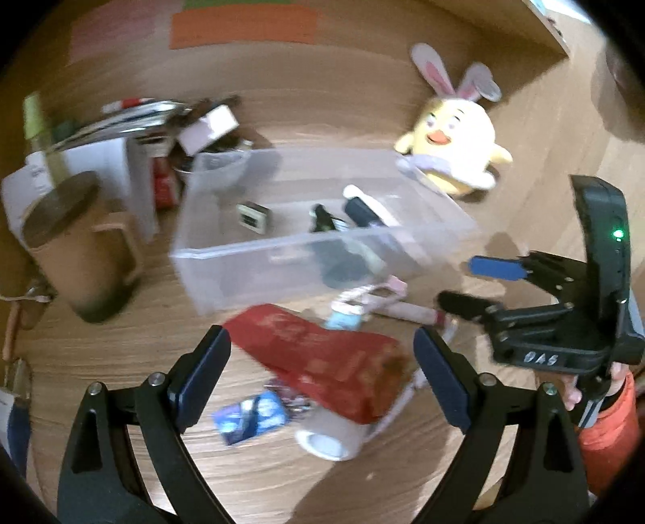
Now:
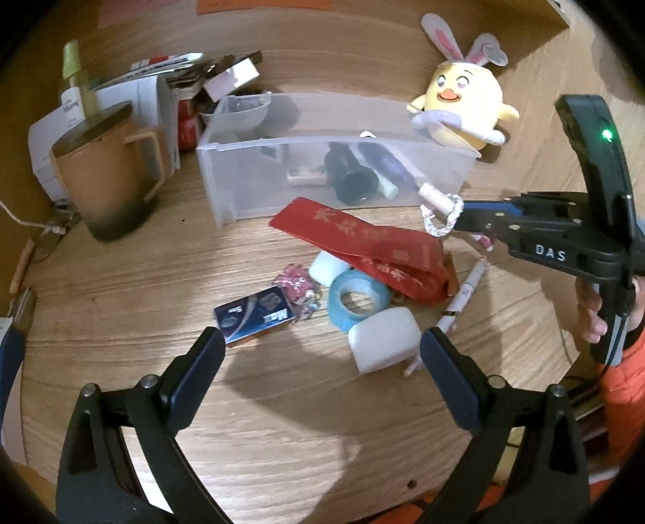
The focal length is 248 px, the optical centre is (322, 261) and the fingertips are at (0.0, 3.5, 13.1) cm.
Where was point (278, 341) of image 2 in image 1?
[276, 440]
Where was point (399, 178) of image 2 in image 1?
[387, 248]
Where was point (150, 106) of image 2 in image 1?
[119, 173]
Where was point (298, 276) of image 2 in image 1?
[288, 381]
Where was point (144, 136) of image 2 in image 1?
[113, 226]
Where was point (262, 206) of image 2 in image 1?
[246, 292]
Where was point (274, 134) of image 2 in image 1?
[255, 191]
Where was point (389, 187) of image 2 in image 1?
[375, 262]
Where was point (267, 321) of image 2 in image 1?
[264, 427]
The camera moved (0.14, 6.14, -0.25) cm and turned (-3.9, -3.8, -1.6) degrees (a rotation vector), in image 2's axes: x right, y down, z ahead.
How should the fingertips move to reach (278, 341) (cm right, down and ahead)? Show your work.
In image 1: (276, 440)
Lens distortion: too large to triangulate
Depth ~ 14.5 cm
Right of the camera ~ -2.7 cm
Down from the camera ~ 4.9 cm
From the fingertips = (right, down, depth) - fingertips = (-2.7, 4.9, 14.5) - (0.0, 3.5, 13.1) = (-2.7, 1.4, 1.4) cm
Between the fingers? maybe
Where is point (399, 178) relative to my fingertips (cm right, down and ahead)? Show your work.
In image 1: (387, 248)
Lens distortion: too large to triangulate
Depth ~ 21.0 cm
Right of the camera ~ 7.0 cm
Down from the camera ~ -7.6 cm
From the fingertips = (right, down, depth) - fingertips = (7.0, -7.6, 21.0) - (0.0, 3.5, 13.1) = (7.0, -11.1, 7.9) cm
Between the fingers? no
